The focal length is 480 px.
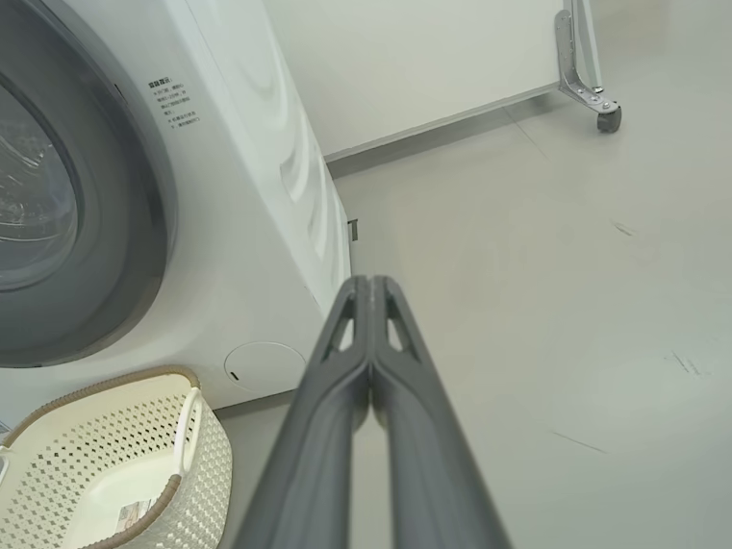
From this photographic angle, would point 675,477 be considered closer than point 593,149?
Yes

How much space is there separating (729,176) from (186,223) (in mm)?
885

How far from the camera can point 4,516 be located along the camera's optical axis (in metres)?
0.55

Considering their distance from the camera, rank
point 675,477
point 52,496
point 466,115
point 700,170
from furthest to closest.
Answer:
point 466,115 → point 700,170 → point 52,496 → point 675,477

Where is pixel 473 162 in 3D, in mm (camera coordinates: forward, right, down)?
(1112, 252, -264)

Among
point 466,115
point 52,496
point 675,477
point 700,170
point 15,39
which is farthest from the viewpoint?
point 466,115

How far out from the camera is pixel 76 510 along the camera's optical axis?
25.06 inches

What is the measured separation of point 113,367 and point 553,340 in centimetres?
60.5

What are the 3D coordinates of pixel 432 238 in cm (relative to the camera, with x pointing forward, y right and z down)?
(93.2, 13.0, -7.1)

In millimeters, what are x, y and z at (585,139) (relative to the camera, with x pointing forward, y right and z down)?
(1039, 480, -296)

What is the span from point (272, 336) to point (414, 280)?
1.055 feet

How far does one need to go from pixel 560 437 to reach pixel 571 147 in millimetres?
711

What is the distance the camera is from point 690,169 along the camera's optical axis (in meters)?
0.85

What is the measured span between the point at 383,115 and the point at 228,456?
83.1 centimetres

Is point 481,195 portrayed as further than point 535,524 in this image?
Yes

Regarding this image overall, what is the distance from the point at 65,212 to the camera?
495mm

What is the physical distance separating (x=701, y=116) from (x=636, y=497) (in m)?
0.86

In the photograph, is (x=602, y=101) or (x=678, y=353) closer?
(x=678, y=353)

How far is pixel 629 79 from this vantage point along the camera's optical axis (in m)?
1.21

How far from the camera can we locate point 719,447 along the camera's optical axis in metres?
0.48

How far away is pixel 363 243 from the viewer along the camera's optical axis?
990 mm

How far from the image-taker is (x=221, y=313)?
0.58 meters

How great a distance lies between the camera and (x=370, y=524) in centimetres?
53.0
